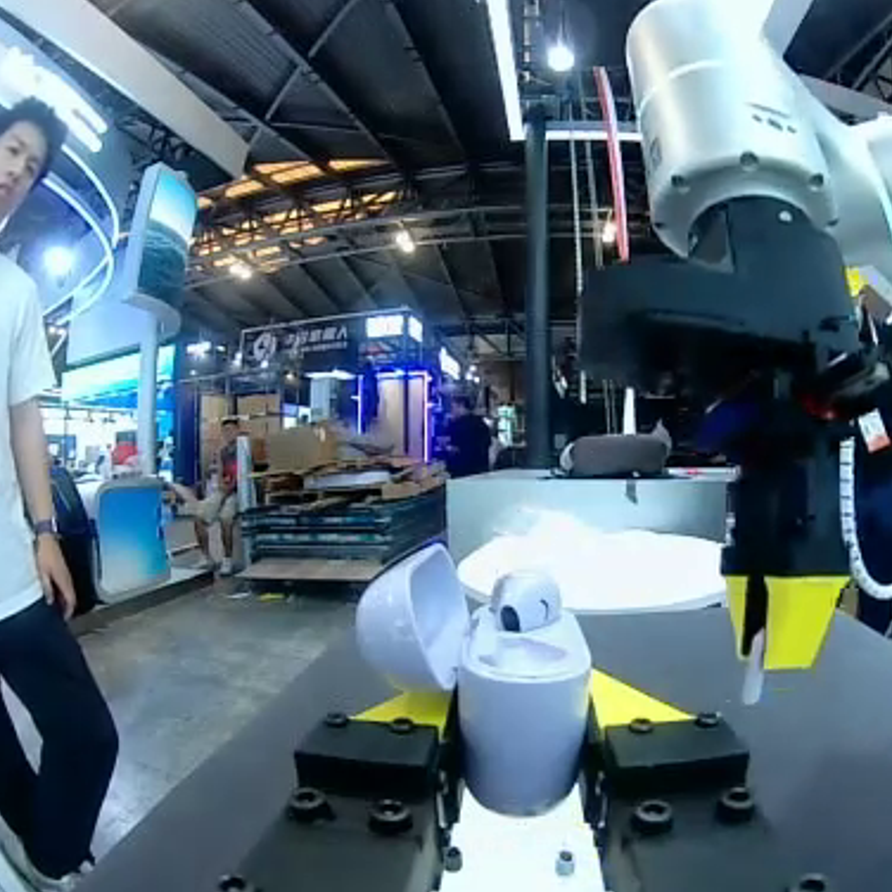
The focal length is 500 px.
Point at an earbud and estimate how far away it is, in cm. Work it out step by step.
Pixel: (527, 599)
Edge pixels: (489, 606), (558, 596)
Span in pixels = √((558 - 489)² + (606 - 596)²) = 70 px
Physical span ≈ 1.4 cm
Depth = focal length · physical span / span in pixels = 500 · 1.4 / 70 = 10.0 cm
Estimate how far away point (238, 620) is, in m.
2.33
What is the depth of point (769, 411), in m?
0.16
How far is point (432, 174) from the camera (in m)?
4.60
